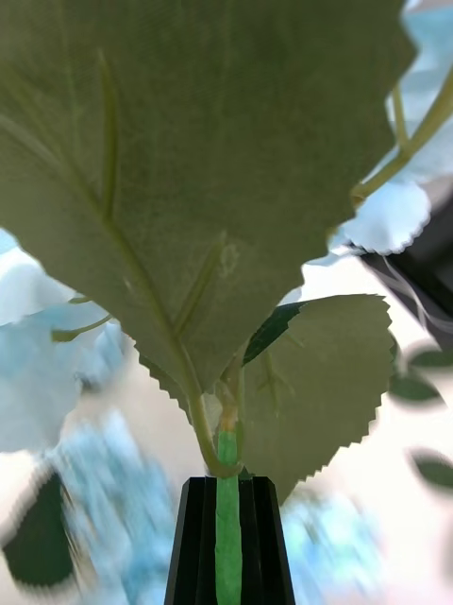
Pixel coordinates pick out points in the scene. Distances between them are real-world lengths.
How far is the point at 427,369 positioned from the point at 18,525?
1.487 ft

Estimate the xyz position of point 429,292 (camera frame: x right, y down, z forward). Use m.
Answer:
(0.257, -0.014, 0.454)

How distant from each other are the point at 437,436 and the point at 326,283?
8.17 inches

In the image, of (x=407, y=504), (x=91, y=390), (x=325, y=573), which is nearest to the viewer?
(x=325, y=573)

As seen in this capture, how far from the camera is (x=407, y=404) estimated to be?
385mm

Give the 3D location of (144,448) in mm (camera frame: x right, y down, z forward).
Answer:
(-82, 155, 395)

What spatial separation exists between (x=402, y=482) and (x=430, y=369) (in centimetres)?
12.2

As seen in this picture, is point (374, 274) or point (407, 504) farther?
point (374, 274)

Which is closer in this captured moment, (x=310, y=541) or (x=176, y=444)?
(x=310, y=541)

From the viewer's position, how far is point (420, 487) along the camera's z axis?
1.141 ft

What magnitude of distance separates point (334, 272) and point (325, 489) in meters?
0.255

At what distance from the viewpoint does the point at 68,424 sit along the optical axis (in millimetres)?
417

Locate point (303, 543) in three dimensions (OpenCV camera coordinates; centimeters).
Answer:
(6.1, 17.8, 27.4)

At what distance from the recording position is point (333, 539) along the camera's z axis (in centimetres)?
28.4

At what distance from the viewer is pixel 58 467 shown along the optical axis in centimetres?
39.5

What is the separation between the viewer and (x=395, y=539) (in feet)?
1.083

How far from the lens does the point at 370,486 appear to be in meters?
0.353

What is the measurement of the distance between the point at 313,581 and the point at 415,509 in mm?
137

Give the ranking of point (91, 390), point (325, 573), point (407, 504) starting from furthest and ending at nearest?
point (91, 390), point (407, 504), point (325, 573)

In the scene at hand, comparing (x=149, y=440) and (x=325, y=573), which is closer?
(x=325, y=573)

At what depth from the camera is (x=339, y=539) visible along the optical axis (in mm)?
284

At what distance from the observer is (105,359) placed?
42.8 centimetres

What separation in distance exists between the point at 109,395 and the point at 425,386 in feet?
1.144
